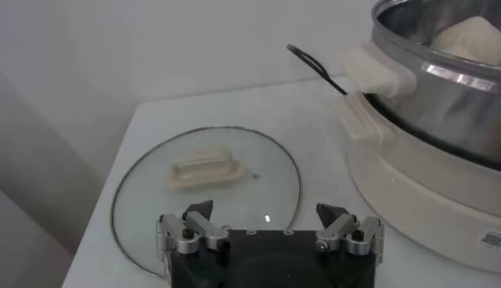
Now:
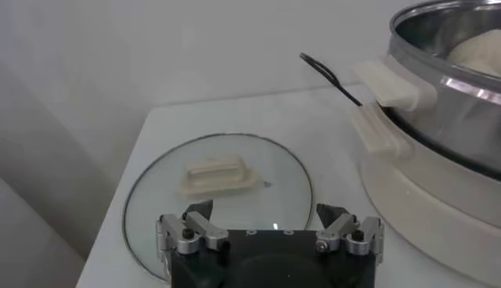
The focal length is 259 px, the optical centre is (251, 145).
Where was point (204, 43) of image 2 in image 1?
[190, 35]
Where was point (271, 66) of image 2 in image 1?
[258, 58]
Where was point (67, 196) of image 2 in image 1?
[55, 195]
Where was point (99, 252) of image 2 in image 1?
[87, 248]
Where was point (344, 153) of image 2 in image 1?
[331, 143]
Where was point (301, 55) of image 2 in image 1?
[288, 46]
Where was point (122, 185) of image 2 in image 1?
[109, 181]
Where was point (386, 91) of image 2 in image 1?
[368, 78]
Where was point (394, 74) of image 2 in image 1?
[377, 62]
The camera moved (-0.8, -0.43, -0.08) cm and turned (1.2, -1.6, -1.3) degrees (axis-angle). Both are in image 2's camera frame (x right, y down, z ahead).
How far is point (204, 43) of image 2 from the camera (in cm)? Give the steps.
Match in image 1: (190, 35)
Lens distortion: small
Corrected for the turn = (190, 35) rotated by (-1.2, 1.6, 1.3) degrees = (200, 41)
Parallax in x = 200 - 204 = -4 px, too small to triangulate
Depth ≈ 52.9 cm
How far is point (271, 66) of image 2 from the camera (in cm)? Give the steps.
Match in image 1: (258, 58)
Lens distortion: small
Corrected for the turn = (258, 58) rotated by (-1.2, 1.6, 1.3) degrees = (267, 64)
Parallax in x = 267 - 271 = -4 px, too small to triangulate
Depth ≈ 57.3 cm
